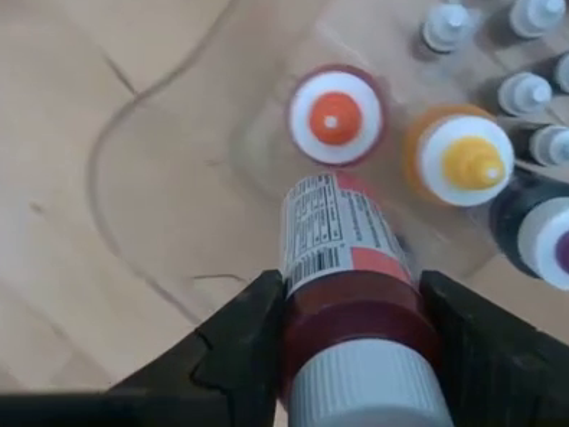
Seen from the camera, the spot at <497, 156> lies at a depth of thirteen centimetres.
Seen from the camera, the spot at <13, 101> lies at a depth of twenty-six centimetres.
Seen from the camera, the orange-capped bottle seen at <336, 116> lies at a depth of thirteen centimetres.
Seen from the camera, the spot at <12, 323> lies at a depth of twenty-nine centimetres.
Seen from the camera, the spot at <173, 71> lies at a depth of twenty-four centimetres.
